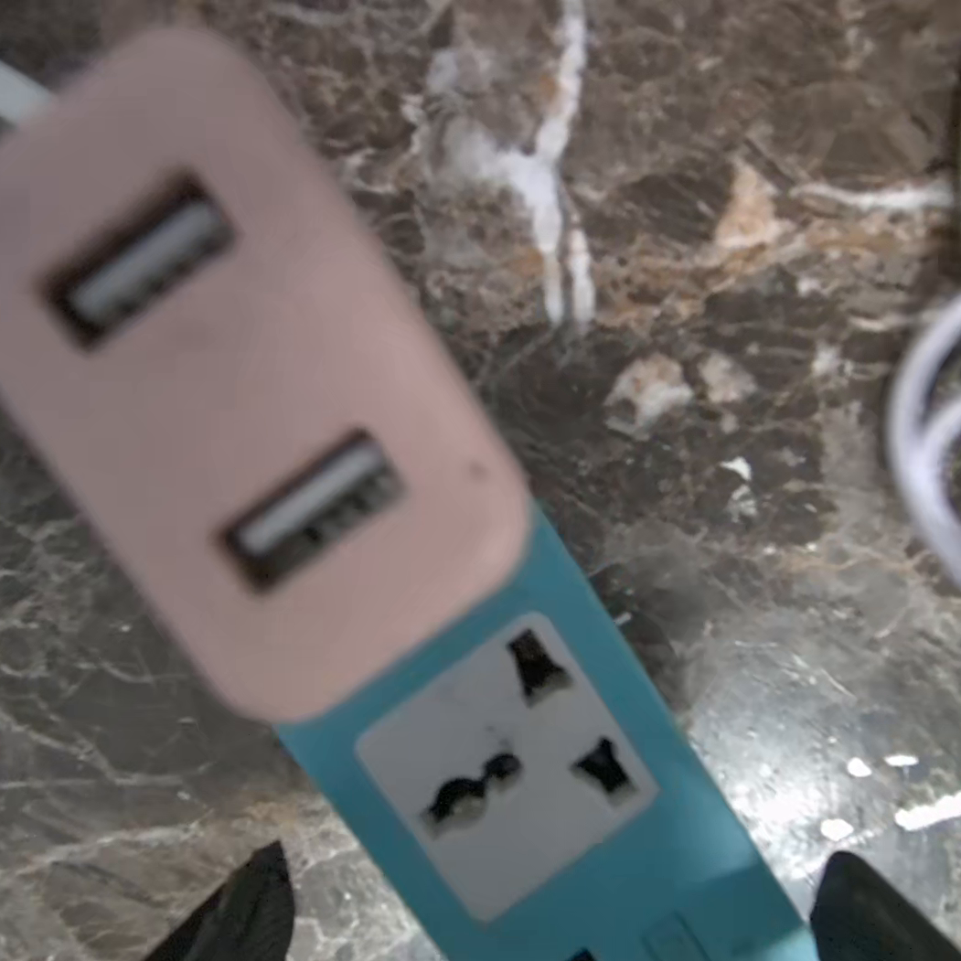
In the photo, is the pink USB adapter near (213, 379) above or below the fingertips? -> above
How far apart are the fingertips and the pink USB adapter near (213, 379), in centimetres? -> 8.4 cm
